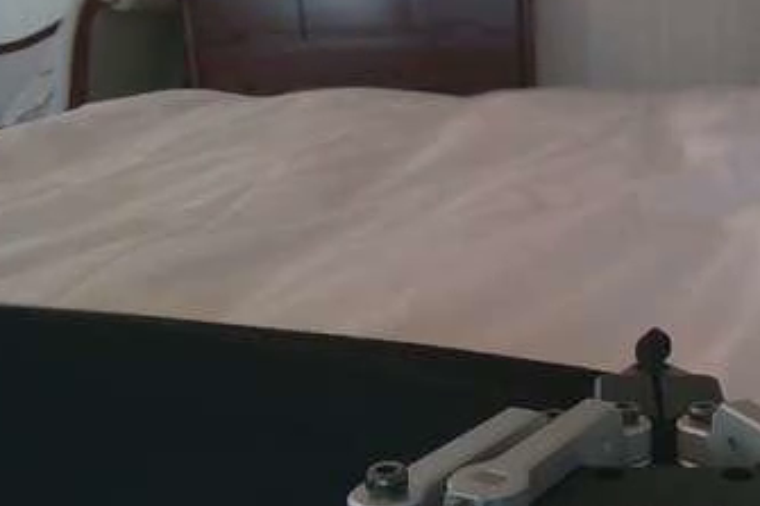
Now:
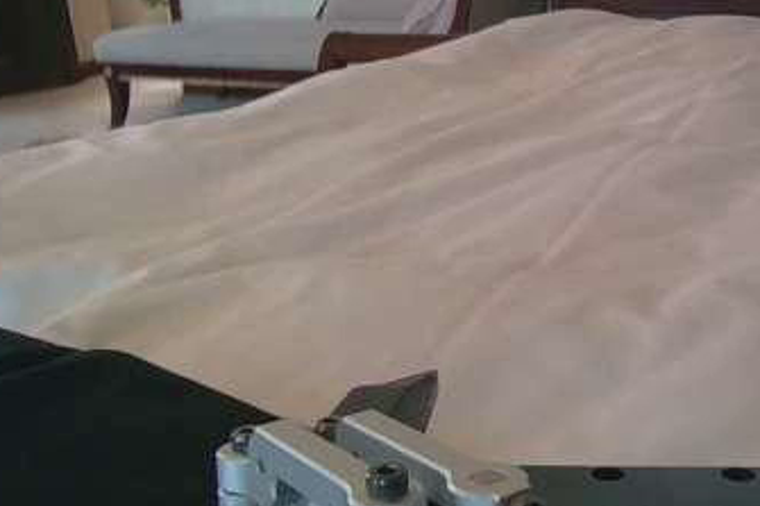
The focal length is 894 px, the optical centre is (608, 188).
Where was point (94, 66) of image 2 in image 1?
out of view
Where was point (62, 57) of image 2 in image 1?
out of view
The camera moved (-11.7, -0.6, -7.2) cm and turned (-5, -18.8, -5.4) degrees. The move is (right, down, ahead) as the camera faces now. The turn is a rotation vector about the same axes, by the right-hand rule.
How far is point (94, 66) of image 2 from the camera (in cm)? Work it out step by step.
Same point in image 1: out of view, so can't triangulate
Estimated depth ≈ 471.7 cm
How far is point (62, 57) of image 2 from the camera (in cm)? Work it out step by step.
Same point in image 1: out of view, so can't triangulate
Estimated depth ≈ 449.3 cm
